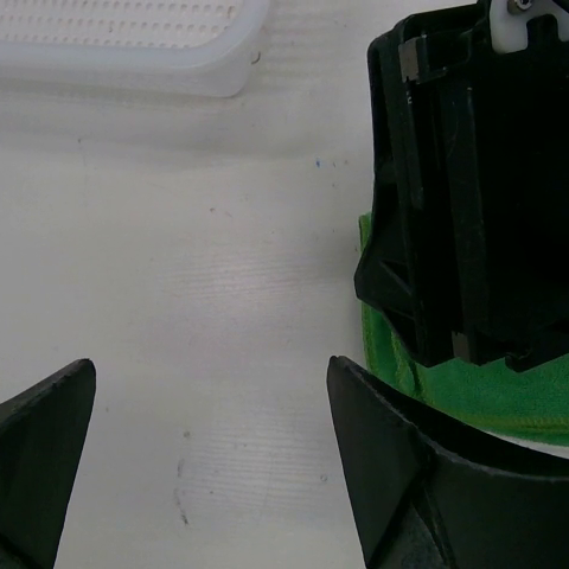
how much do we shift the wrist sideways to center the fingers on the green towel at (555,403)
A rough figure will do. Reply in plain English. Relative to the jaws, the side-to-side position of the green towel at (555,403) is 0.18 m right.
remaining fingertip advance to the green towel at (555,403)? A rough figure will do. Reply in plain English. In the pointing direction, the distance still to close between the jaws and the green towel at (555,403) is 0.04 m.
